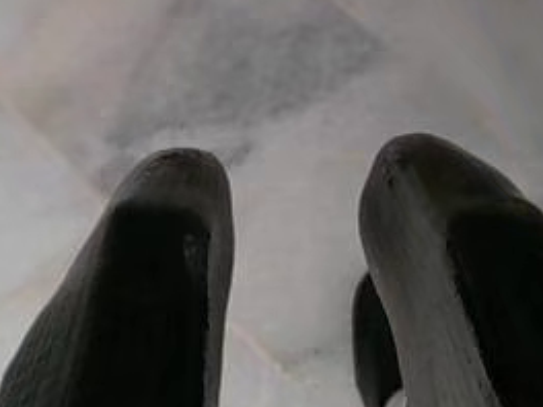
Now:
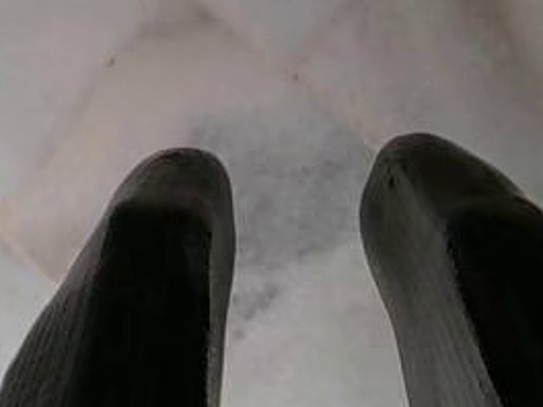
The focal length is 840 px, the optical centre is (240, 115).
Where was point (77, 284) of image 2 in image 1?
on the gripper
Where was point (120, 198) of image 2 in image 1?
on the gripper
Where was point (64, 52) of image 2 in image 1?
out of view
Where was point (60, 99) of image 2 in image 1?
out of view
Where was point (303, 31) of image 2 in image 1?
out of view
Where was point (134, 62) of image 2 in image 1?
out of view
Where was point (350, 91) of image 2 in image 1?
out of view
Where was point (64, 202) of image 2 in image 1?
[53, 62]
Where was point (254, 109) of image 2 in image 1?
out of view
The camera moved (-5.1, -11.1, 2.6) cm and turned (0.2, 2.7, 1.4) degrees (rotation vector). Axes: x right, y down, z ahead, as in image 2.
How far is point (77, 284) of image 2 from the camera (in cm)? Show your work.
In image 1: it moves with the camera, so can't triangulate
Depth by eye: about 7.0 cm
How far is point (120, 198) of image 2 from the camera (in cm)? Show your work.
In image 1: it moves with the camera, so can't triangulate
Depth by eye: about 8.3 cm
